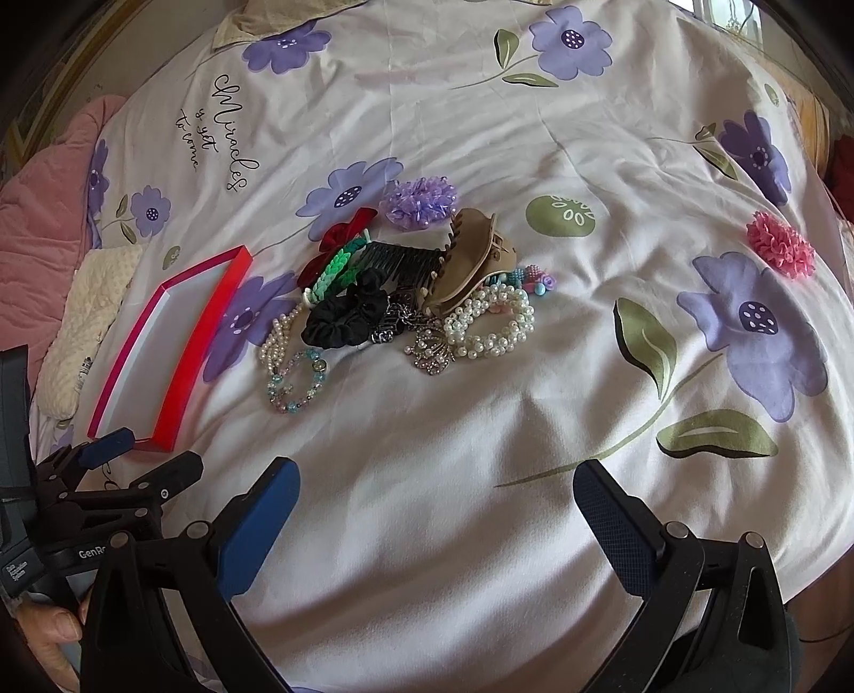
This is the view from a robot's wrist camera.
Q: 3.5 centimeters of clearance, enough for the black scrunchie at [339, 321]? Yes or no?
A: no
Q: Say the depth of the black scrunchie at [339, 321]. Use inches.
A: roughly 10.0 inches
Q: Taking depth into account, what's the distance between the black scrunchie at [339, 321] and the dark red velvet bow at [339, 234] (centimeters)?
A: roughly 15.4 centimeters
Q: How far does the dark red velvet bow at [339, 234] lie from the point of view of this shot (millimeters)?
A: roughly 349 millimeters
